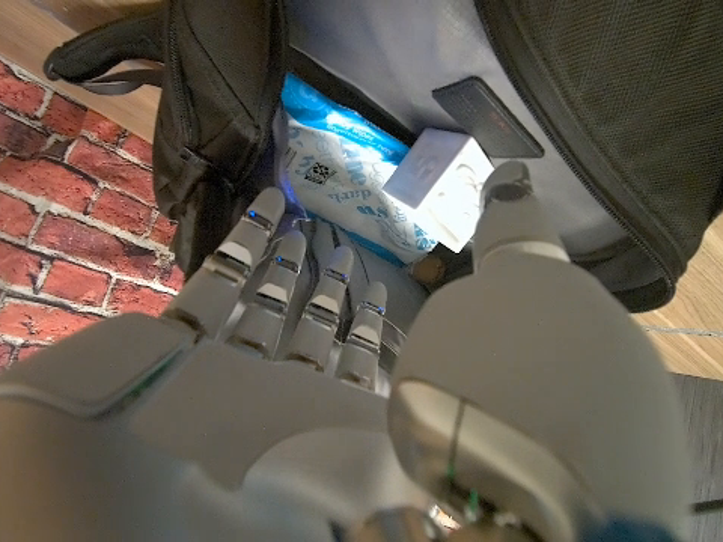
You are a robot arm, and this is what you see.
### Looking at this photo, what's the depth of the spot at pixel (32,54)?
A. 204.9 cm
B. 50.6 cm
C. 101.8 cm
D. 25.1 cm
B.

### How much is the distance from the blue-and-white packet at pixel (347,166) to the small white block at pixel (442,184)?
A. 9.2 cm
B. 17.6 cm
A.

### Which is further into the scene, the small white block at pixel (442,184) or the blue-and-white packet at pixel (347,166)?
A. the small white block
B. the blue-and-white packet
B.

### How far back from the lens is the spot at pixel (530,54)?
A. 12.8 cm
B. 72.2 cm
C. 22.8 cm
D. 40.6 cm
A.

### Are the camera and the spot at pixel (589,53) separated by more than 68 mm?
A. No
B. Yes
B.

